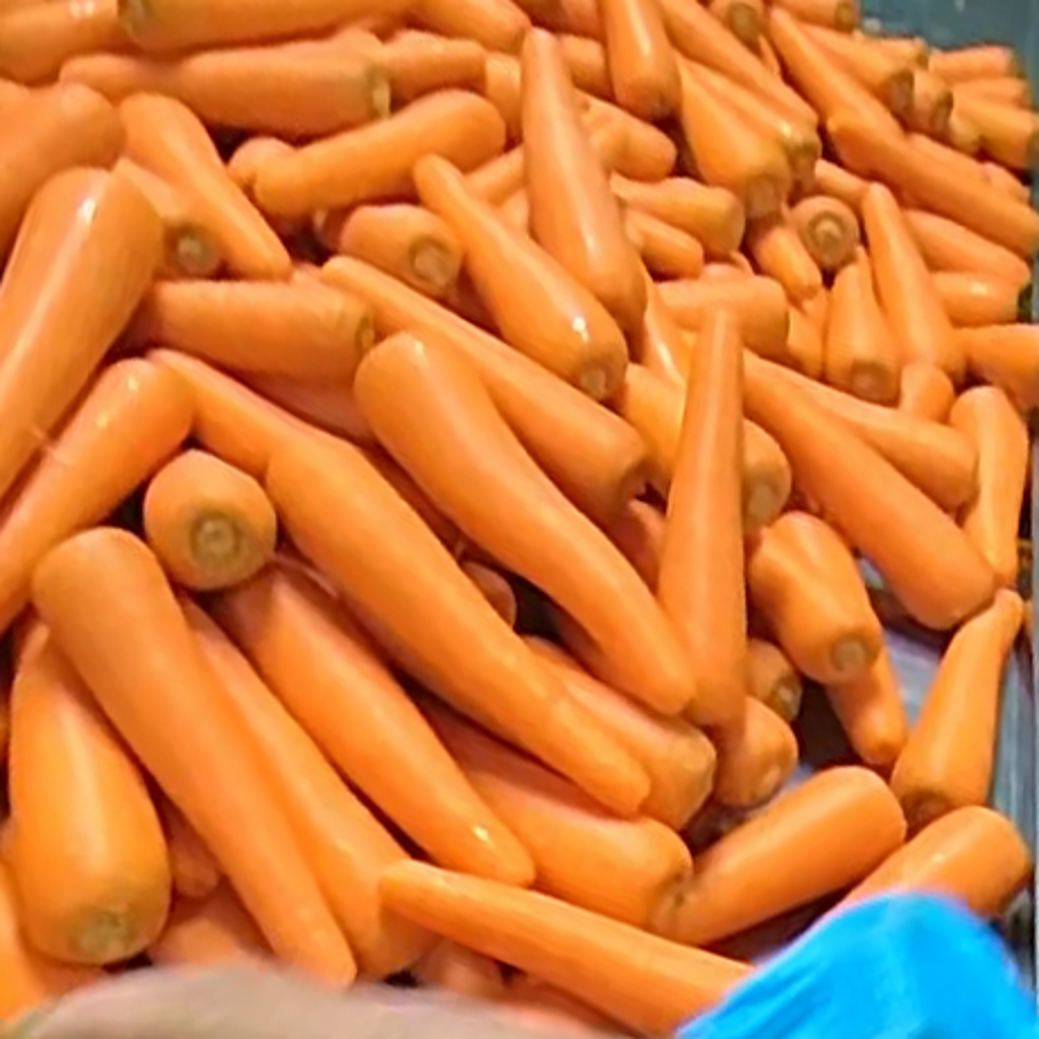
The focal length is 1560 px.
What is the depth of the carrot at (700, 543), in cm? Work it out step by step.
Edge pixels: (708, 316), (713, 729)
Actual size ≈ 18.0 cm
Size in pixels = √((713 - 708)² + (729 - 316)²) = 413 px
Distance from the camera = focal length × actual size / size in pixels = 1560 × 18.0 / 413 = 68.0 cm
